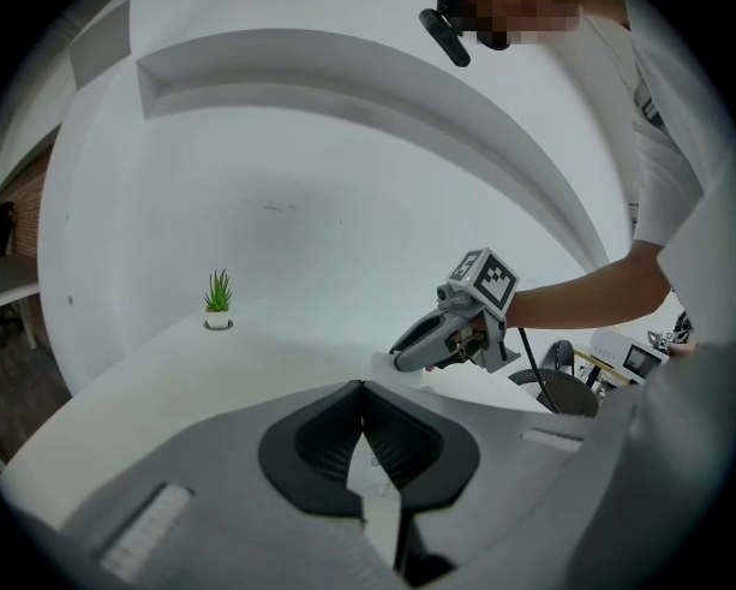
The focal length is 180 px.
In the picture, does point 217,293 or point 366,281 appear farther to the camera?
point 366,281

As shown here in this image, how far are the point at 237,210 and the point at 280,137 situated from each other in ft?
0.749

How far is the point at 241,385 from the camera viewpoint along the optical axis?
21.9 cm

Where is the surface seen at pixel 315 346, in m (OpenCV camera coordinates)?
(-0.117, 0.116, 0.386)

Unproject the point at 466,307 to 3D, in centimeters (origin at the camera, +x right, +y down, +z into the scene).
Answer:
(12.6, 1.5, 21.7)

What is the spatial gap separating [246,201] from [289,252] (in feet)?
0.593

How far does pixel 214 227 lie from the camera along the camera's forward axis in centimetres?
37.1

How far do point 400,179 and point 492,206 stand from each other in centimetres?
37.9

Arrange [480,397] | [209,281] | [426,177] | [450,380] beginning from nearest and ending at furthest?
[480,397]
[450,380]
[209,281]
[426,177]

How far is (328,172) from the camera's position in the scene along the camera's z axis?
1.354 ft

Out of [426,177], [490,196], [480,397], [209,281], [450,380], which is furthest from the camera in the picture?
[490,196]

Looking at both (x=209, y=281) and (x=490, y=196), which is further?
(x=490, y=196)

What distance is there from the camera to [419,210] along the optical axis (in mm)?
494

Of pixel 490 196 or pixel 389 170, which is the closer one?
pixel 389 170

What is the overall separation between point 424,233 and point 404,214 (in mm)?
85

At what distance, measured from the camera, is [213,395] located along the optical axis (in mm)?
179

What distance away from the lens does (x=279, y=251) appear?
430 millimetres

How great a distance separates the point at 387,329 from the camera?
55.6 centimetres

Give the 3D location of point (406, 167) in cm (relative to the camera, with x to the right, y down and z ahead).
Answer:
(11.3, -36.8, 45.6)

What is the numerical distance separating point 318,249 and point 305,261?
0.047 m

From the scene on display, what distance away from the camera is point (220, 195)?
0.356m

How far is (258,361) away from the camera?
28.4cm

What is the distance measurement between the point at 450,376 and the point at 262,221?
23.33 inches
